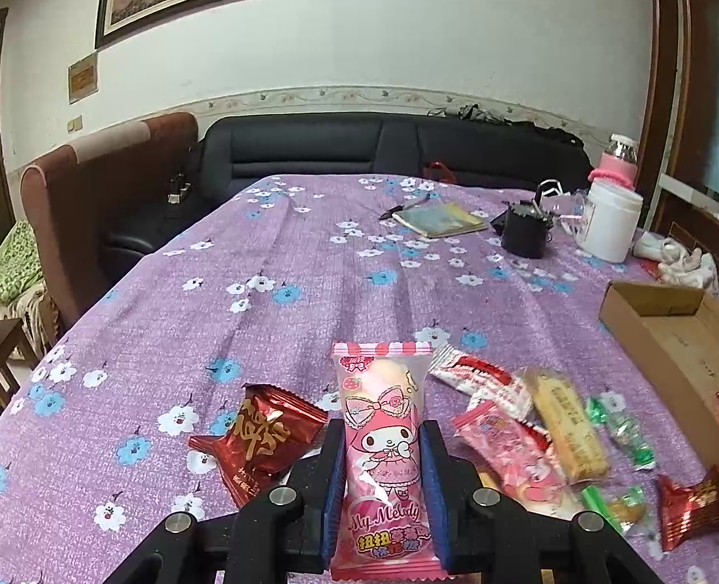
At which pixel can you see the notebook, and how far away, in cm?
(439, 221), 45.6 cm
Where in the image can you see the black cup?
(525, 228)
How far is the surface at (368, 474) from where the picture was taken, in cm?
9.8
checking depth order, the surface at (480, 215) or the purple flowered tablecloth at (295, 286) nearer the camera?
purple flowered tablecloth at (295, 286)
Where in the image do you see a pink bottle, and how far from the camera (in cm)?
(617, 164), 42.8 cm
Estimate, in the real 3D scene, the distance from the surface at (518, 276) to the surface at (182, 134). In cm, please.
167.0
